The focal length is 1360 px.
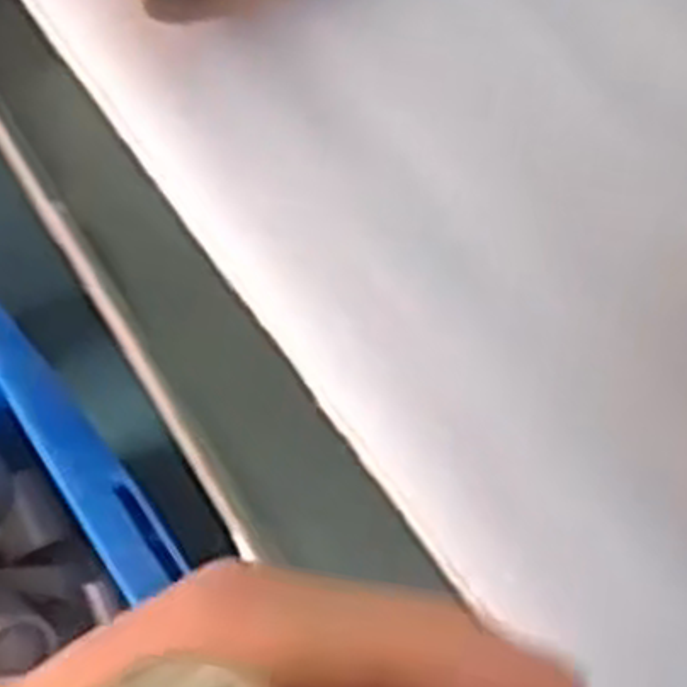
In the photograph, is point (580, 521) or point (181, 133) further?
point (181, 133)

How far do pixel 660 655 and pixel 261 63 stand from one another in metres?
0.162

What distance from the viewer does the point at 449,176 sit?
312 millimetres

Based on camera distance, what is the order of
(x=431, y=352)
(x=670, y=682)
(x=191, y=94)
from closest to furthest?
(x=670, y=682), (x=431, y=352), (x=191, y=94)

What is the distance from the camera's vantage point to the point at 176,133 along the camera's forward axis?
326 mm

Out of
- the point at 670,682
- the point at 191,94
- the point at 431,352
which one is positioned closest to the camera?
the point at 670,682

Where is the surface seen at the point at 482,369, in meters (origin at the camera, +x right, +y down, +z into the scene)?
(0.030, 0.006, 0.294)

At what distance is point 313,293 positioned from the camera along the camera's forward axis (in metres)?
0.306

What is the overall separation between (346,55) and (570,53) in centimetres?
5.3

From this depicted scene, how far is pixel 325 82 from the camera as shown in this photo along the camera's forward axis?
324mm

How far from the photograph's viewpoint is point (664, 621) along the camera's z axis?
27.3cm

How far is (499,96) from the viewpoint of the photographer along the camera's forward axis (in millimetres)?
319

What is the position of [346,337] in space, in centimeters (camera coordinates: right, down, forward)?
(0.0, -0.1, 30.2)

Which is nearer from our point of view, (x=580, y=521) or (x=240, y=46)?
(x=580, y=521)

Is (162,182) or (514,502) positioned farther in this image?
(162,182)

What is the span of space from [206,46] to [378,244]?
69 millimetres

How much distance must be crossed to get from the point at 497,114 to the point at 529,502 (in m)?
0.093

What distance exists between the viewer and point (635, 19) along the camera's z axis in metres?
0.323

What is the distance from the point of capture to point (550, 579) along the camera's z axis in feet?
0.909

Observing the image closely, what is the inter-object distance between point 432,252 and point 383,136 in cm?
3.2

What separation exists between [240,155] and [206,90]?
2.1 centimetres

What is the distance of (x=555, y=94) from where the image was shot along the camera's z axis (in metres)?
0.318

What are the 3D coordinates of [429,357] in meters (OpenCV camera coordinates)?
(0.019, 0.003, 0.297)
